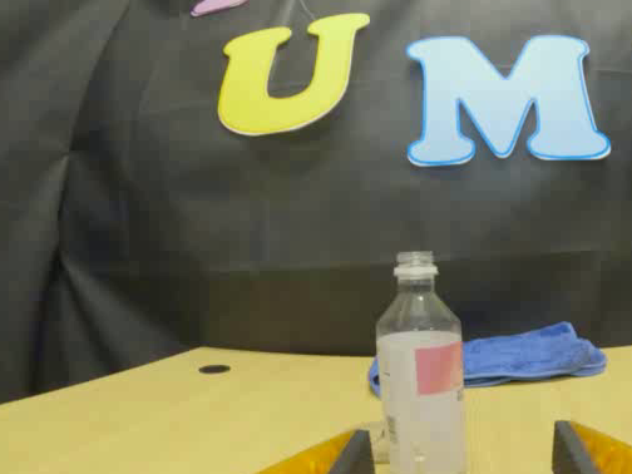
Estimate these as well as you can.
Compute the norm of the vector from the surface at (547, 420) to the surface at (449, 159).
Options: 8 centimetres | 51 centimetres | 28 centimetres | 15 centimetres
51 centimetres
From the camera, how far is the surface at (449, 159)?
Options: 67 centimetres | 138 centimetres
67 centimetres
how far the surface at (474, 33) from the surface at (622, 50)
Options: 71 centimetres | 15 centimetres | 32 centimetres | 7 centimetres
32 centimetres
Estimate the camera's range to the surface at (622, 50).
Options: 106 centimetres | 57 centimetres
57 centimetres
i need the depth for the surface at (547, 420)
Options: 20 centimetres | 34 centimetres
34 centimetres
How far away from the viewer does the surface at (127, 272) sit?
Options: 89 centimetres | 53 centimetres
89 centimetres
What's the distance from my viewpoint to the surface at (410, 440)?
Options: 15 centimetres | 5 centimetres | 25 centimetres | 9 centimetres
25 centimetres
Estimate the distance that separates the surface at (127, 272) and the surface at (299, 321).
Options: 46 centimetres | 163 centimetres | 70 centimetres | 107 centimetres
46 centimetres
